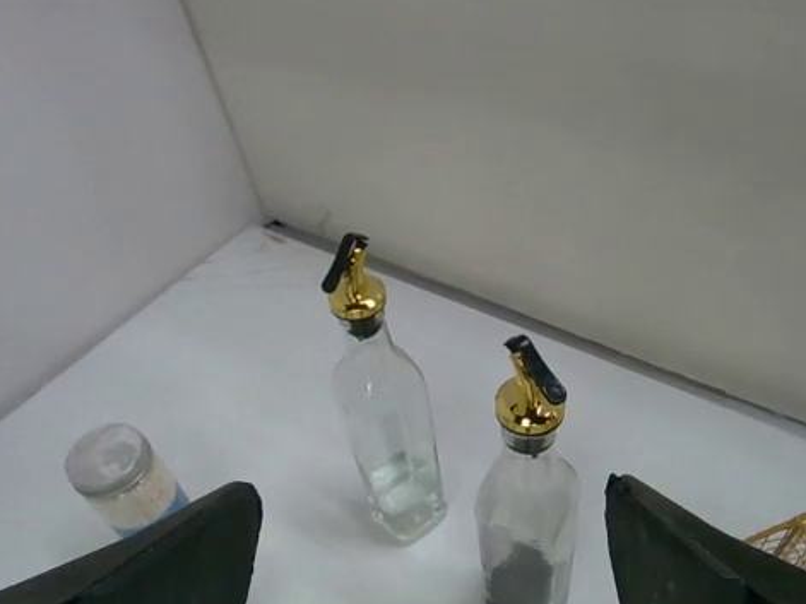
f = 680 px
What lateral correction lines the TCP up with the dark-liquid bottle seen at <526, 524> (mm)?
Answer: 46 mm right
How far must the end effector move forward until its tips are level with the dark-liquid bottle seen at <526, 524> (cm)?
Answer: 11.5 cm
